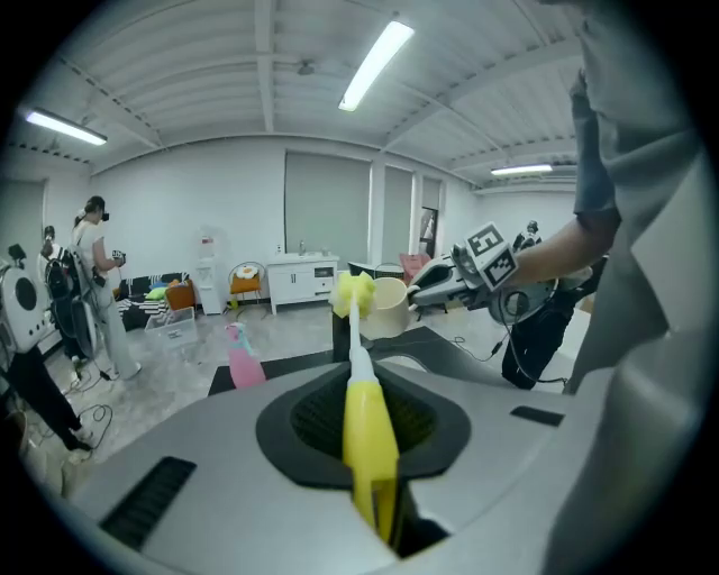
Seen from the camera, which is farther off, the spot at pixel <457, 216> or the spot at pixel <318, 157>? The spot at pixel <457, 216> sits farther back.
Estimate the true distance between the spot at pixel <322, 272> and the spot at pixel <318, 157>. I get 2.00m.
How much distance separates the camera from the spot at pixel <220, 160>? The spot at pixel <220, 160> sits about 1.83m away.
Say which is nearer to the lens: the spot at pixel <284, 225> or the spot at pixel <261, 343>. The spot at pixel <261, 343> is the nearer one.
Guess how far the spot at pixel <240, 217> is from the lens. 2.22m from the camera.
The spot at pixel <261, 343> is how far from the spot at pixel <284, 225>? ~1.84m
